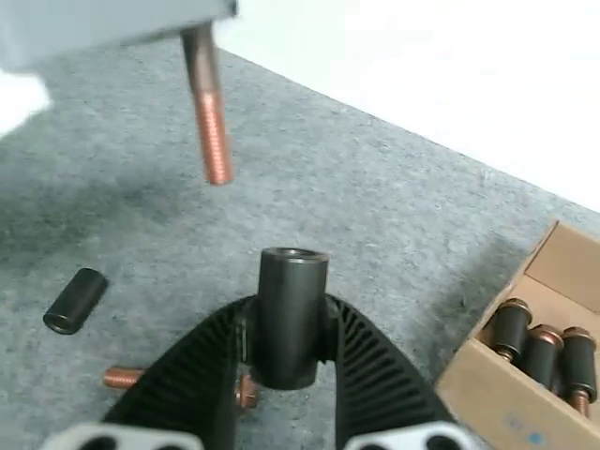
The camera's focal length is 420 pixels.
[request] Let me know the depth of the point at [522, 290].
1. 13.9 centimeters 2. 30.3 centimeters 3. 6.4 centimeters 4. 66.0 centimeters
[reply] 2. 30.3 centimeters
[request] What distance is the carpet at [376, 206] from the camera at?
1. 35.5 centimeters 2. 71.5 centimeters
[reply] 1. 35.5 centimeters
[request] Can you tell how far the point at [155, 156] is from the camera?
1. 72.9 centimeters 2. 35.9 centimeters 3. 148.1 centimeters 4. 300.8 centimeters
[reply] 2. 35.9 centimeters
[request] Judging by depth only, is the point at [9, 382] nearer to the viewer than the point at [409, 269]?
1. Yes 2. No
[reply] 1. Yes
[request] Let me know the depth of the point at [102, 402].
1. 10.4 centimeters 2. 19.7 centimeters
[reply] 2. 19.7 centimeters
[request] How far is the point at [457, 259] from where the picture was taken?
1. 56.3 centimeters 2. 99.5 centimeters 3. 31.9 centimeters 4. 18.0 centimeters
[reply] 3. 31.9 centimeters
